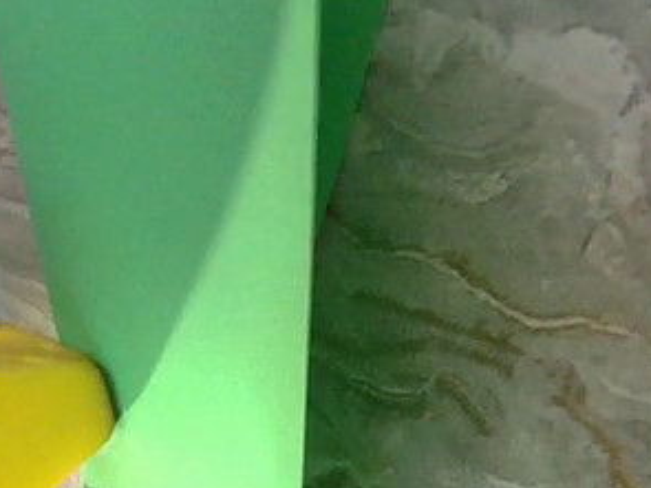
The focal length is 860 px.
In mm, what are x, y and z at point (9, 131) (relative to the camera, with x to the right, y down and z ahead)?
(-60, -22, 158)

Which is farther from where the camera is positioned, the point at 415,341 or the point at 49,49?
the point at 49,49

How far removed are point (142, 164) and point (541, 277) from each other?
0.210ft

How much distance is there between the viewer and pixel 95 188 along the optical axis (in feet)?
0.463

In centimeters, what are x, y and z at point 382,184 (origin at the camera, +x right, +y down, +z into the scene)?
(0.6, -0.7, 10.4)

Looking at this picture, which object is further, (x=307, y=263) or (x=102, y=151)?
(x=102, y=151)

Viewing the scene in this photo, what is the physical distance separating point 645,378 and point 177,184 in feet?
0.221

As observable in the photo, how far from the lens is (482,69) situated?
3.61 inches

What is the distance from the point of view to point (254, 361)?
12.5 centimetres

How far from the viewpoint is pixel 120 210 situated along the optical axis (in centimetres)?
13.8

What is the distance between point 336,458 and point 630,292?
5.1 cm

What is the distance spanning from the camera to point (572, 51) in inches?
3.36

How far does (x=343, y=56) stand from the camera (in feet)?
0.335

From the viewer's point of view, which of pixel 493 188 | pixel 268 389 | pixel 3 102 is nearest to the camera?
pixel 493 188

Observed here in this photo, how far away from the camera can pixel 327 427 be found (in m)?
0.122

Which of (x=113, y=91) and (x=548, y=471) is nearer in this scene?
(x=548, y=471)

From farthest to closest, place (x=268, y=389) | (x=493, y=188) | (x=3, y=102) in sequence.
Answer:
(x=3, y=102), (x=268, y=389), (x=493, y=188)

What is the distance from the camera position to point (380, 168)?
10.4 centimetres

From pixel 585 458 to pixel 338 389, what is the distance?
3.4cm

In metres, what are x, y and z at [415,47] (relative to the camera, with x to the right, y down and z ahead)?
(0.010, -0.021, 0.096)

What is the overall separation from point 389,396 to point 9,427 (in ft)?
0.219

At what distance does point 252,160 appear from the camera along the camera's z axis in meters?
0.114
